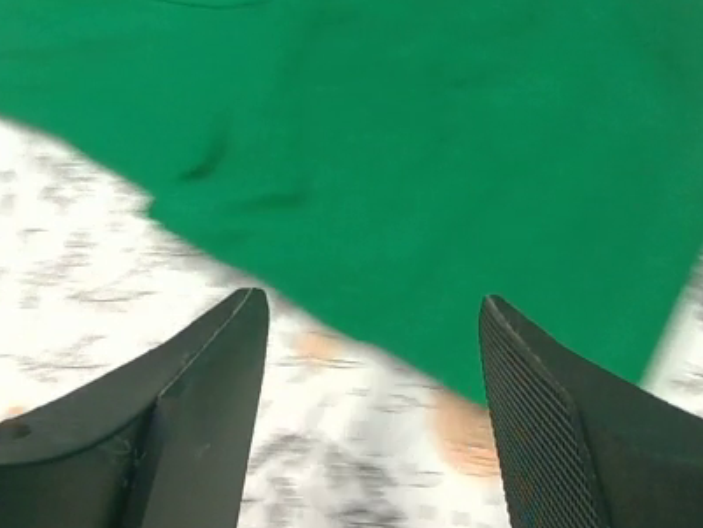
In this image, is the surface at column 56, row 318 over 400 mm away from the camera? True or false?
False.
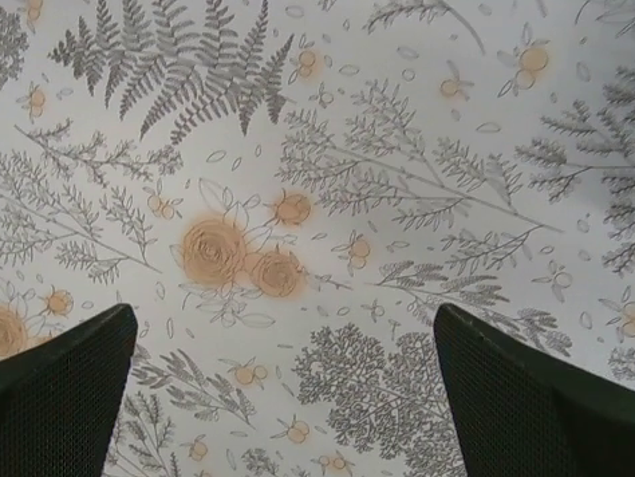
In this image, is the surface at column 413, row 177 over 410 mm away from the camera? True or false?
False.
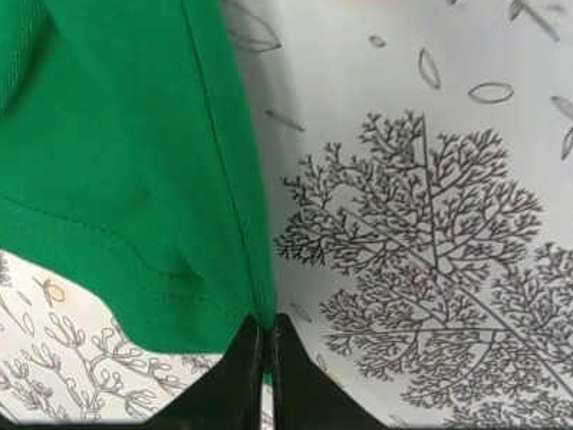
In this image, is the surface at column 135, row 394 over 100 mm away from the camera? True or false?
True.
